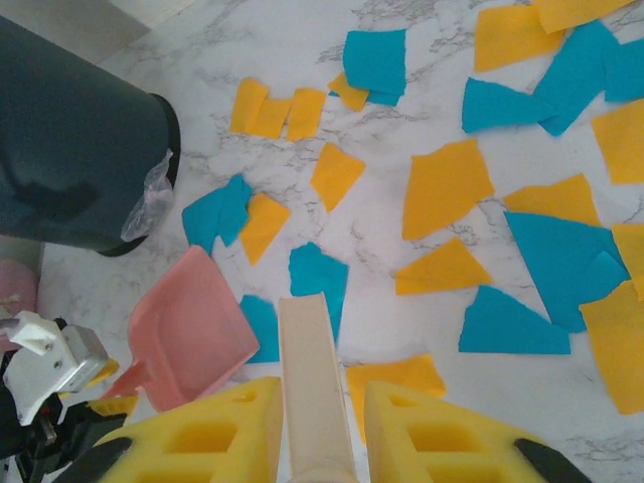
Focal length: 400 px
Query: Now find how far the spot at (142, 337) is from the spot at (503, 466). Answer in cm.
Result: It comes to 44.5 cm.
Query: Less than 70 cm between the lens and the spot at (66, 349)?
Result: Yes.
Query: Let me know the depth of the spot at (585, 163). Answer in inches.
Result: Depth: 9.7 in.
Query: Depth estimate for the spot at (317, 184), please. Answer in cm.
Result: The camera is 36.2 cm from the spot at (317, 184).
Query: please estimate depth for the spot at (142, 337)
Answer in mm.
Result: It's roughly 435 mm from the lens.
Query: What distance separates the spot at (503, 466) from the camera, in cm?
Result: The depth is 5.7 cm.
